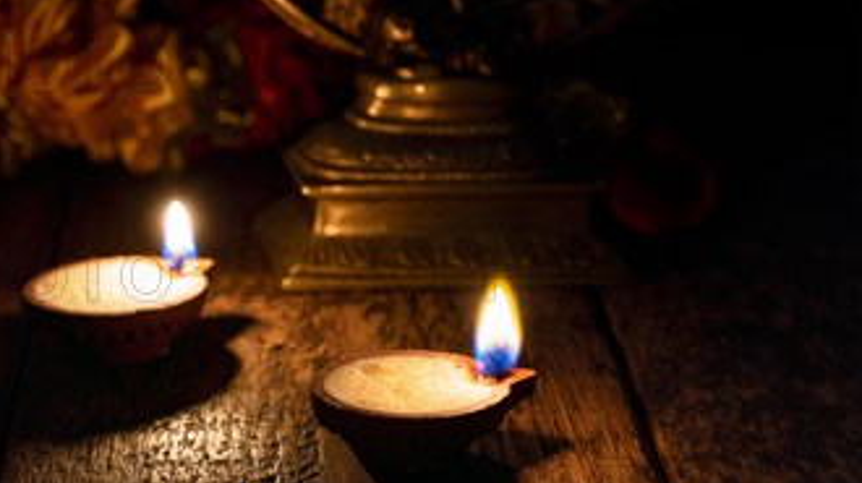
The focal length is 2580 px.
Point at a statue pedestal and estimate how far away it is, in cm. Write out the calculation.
Position in the image: (432, 194)
Edge pixels: (270, 207), (594, 197)
Size in the image = √((594 − 270)² + (207 − 197)²) = 324 px
Real size ≈ 11.9 cm
Distance = focal length × real size / size in the image = 2580 × 11.9 / 324 = 94.8 cm
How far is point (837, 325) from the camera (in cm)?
88.6
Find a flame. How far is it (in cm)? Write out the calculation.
Position in the image: (497, 330)
Edge pixels: (494, 377), (500, 280)
Size in the image = √((500 − 494)² + (377 − 280)²) = 97 px
Real size ≈ 2.8 cm
Distance = focal length × real size / size in the image = 2580 × 2.8 / 97 = 74.5 cm
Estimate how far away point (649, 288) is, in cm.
92.5
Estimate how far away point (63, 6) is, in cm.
105.7
